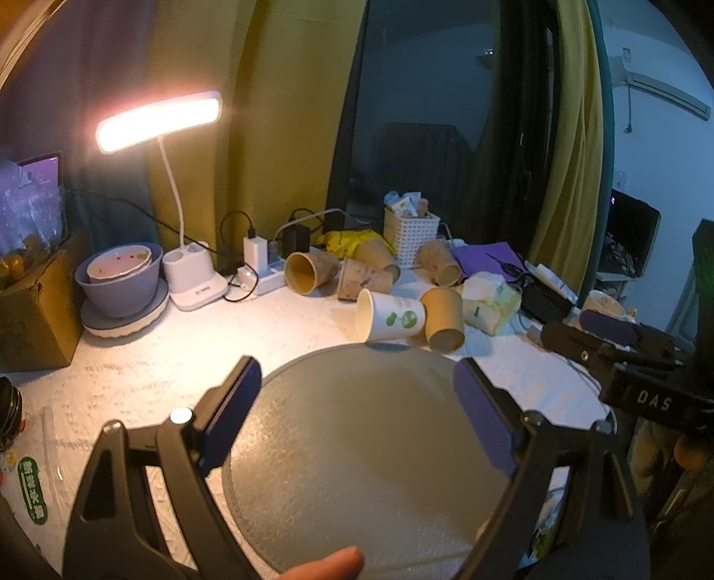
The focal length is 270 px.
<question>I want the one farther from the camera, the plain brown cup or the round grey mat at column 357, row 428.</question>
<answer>The plain brown cup.</answer>
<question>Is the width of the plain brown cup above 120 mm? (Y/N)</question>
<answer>N.</answer>
